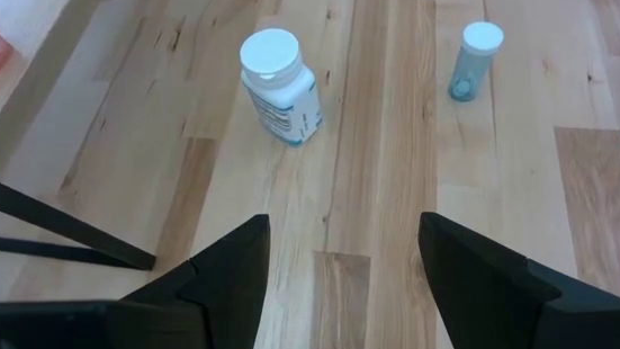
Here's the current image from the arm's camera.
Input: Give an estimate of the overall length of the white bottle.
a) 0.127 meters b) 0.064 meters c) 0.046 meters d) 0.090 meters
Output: d) 0.090 meters
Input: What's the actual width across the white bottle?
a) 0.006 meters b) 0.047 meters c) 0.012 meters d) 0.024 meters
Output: b) 0.047 meters
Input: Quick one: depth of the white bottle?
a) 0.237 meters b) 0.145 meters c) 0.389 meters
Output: a) 0.237 meters
